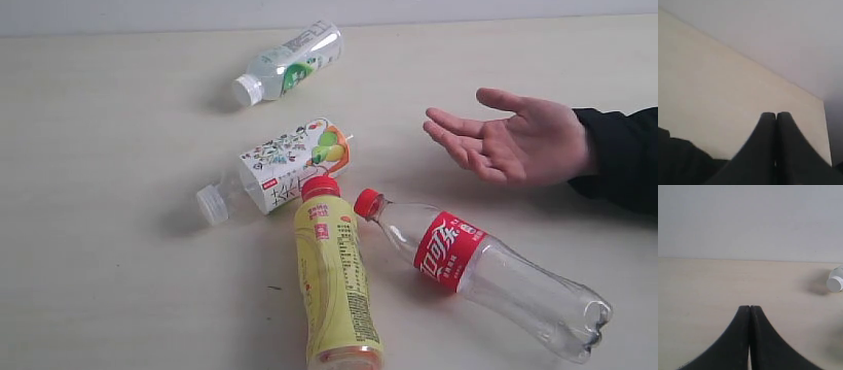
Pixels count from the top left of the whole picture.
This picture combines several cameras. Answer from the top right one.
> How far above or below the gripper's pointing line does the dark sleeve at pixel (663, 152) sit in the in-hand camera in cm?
14.3 centimeters down
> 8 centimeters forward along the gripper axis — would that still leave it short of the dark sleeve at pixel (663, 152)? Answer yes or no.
yes
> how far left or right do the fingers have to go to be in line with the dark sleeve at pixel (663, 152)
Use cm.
13.3 centimeters left
